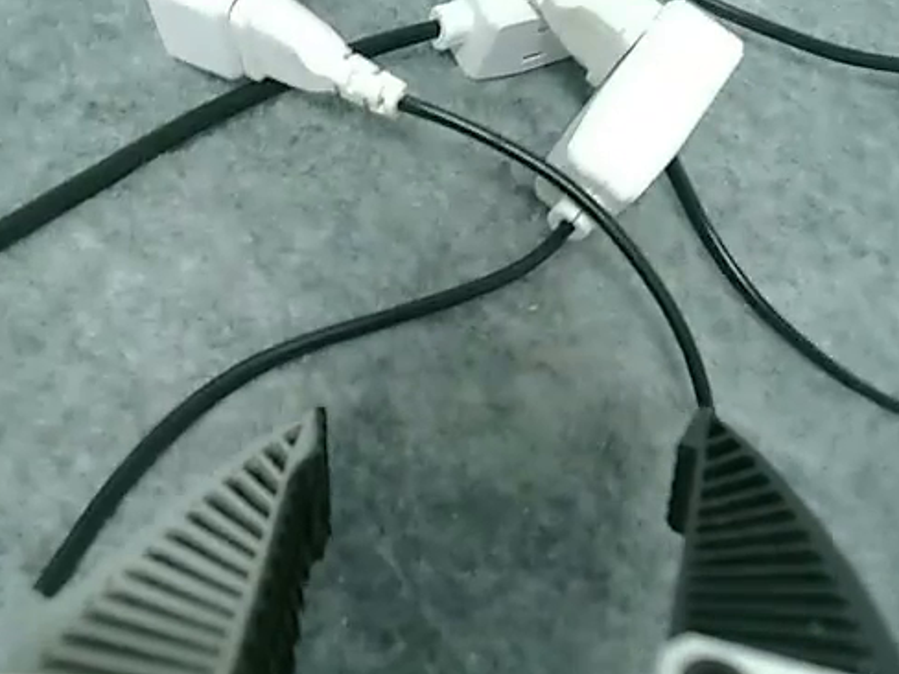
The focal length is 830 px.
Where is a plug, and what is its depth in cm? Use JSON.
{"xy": [301, 46], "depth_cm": 17.6}
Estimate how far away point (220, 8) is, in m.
0.172
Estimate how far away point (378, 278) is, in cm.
18.6
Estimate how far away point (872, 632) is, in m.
0.074
